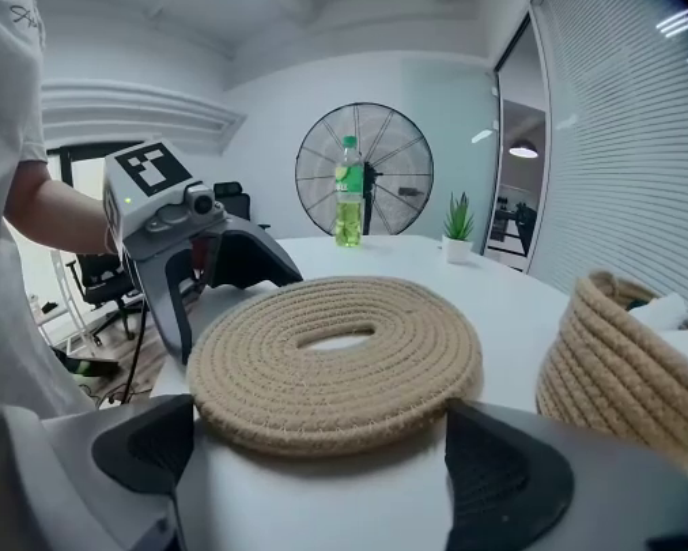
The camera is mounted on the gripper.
Question: Along the viewing direction, how far away is the lid at <333, 358> in mm? Spell it out.
Answer: one hundred seventeen millimetres

Question: Is the camera closer to the floor fan at <367, 153> than to the small potted plant at <461, 227>?
Answer: no

Question: Would you say the point at <458, 260> sits under 530 millimetres away from the camera?
Answer: yes

Question: What is the true 3D distance from the small potted plant at <461, 227> to the floor fan at <367, 153> in mm? Spell it out.
Answer: nine hundred twelve millimetres

Question: Which is further off, the point at <325, 153> or the point at <278, 410>?
Answer: the point at <325, 153>

Question: At what distance from the camera does the point at <362, 177> appear in mm? Spell it out.
Answer: four hundred thirty-six millimetres

Question: What is the distance between the camera and the point at <462, 290> in mm? Spell it out.
Answer: two hundred seventy-seven millimetres

Question: Compute the depth of the point at <264, 120> in camera coordinates. (in mm) Spell it out.
Answer: two thousand seventy millimetres

